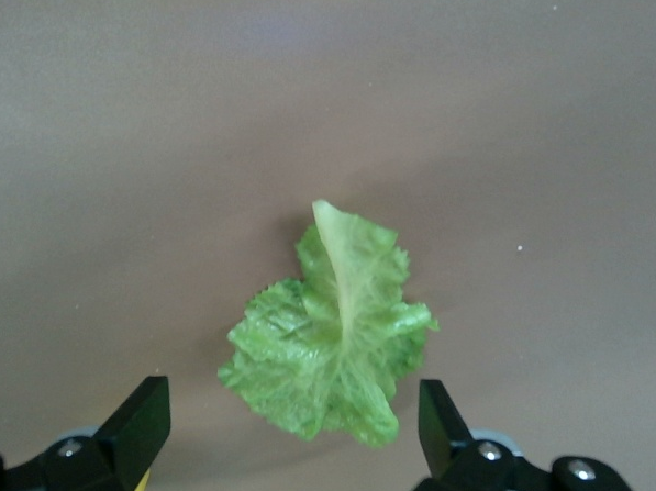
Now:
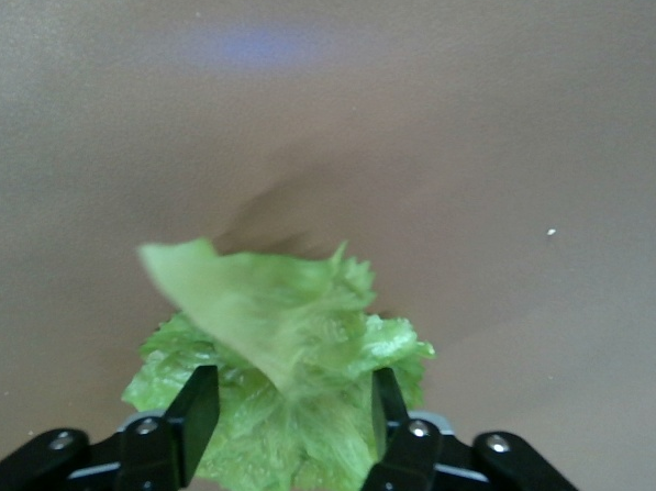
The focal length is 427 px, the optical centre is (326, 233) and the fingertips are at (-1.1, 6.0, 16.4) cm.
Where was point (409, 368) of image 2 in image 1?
[416, 338]
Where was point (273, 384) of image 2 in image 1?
[341, 330]
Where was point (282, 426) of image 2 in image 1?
[331, 374]
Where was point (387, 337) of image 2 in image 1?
[410, 314]
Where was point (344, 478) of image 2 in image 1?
[368, 415]
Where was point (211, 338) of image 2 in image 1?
[308, 288]
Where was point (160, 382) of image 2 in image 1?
[254, 330]
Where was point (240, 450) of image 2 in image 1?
[295, 390]
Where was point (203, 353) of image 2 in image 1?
[290, 313]
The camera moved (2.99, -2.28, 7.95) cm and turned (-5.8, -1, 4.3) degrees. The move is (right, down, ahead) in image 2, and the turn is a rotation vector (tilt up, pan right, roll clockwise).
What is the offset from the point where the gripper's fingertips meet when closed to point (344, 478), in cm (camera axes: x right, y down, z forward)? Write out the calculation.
In image 1: (368, 415)
Lens distortion: small
Corrected for the turn = (368, 415) rotated by (5.8, 1, -4.3) degrees = (385, 362)
Disparity in y = 362 - 478 = -116 px
Pixels from centre = 362 - 233 = 129 px
Depth = (focal length * move down - pixels from centre * move ahead) / disparity = (427 * (-2.28) - 129 * 7.95) / (-116) = (-973.56 - 1025.55) / (-116) = -1999.11 / (-116) = 17.2 cm
Right of the camera: about 0.8 cm
Down from the camera: about 10.0 cm
From the fingertips = (right, down, depth) - fingertips = (0.8, 10.0, 17.2) - (-1.1, 6.0, 16.4) = (1.9, 4.0, 0.8) cm
Between the fingers? no
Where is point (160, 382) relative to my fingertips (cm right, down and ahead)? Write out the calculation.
In image 1: (254, 330)
Lens distortion: small
Corrected for the turn = (254, 330) rotated by (5.8, 1, -4.3) degrees = (269, 290)
Disparity in x = 269 - 160 = 109 px
Pixels from centre = 269 - 326 = -57 px
Depth = (focal length * move right - pixels from centre * move ahead) / disparity = (427 * 2.99 - (-57) * 7.95) / 109 = (1276.73 - (-453.15)) / 109 = 1729.88 / 109 = 15.9 cm
Right of the camera = (x - centre x) * depth / focal length = (160 - 326) * 15.9 / 427 = -6.2 cm
Down from the camera = (y - centre y) * depth / focal length = (382 - 233) * 15.9 / 427 = 5.5 cm
From the fingertips = (right, down, depth) - fingertips = (-6.2, 5.5, 15.9) - (-1.1, 6.0, 16.4) = (-5.1, -0.5, -0.5) cm
Between the fingers? no
